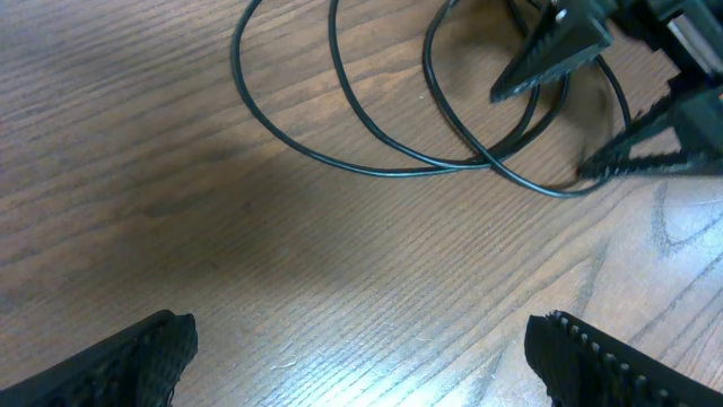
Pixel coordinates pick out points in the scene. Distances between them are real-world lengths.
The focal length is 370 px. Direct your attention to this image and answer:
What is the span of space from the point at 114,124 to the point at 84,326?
4.33 inches

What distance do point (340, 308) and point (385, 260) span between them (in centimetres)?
3.9

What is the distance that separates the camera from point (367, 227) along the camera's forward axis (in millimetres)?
228

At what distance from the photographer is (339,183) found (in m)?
0.231

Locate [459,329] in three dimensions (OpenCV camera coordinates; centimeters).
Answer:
(5.8, 7.7, 22.5)

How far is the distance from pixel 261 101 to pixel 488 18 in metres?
0.196

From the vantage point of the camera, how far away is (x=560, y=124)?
0.284 m

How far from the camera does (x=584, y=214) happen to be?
0.878 feet

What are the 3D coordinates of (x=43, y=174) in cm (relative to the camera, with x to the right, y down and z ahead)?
(-17.1, -1.6, 19.4)

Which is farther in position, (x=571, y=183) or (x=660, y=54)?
(x=660, y=54)

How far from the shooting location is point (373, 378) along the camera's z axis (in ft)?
0.677

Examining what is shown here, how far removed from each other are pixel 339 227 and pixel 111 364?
0.521 ft

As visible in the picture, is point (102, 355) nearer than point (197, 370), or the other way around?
point (102, 355)

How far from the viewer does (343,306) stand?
0.212 metres

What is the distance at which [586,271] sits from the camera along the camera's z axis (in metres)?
0.256

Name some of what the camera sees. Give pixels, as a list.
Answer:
- cable (379, 170)

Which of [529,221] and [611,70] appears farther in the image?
[611,70]

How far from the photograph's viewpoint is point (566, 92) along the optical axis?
29.0 centimetres
